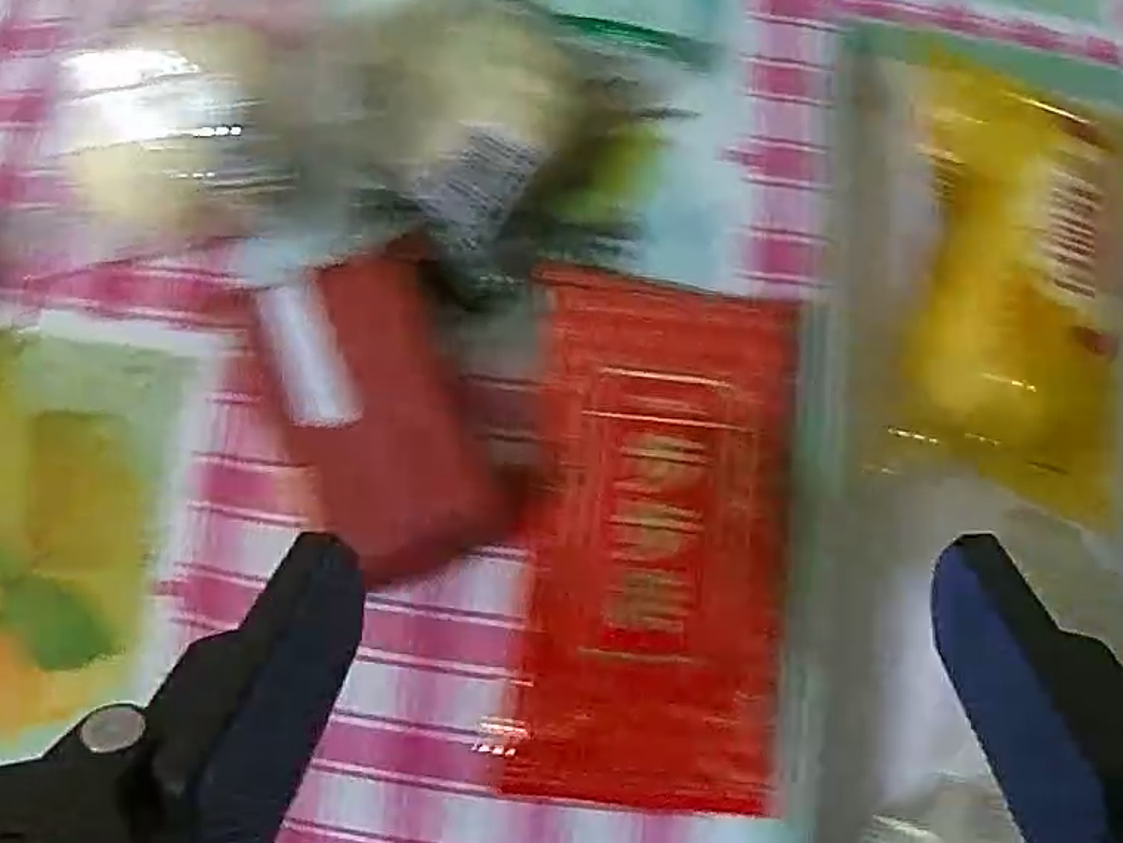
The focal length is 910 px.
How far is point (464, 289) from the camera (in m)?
0.212
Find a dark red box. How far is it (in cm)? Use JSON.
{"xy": [381, 417], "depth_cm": 17.6}
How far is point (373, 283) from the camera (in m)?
0.186
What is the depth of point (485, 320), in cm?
21.0
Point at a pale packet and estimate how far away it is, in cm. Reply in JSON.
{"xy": [943, 831], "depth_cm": 15.8}
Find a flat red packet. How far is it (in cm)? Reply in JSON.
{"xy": [647, 536], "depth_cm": 18.3}
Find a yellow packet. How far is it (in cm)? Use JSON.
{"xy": [1017, 314], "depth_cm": 16.8}
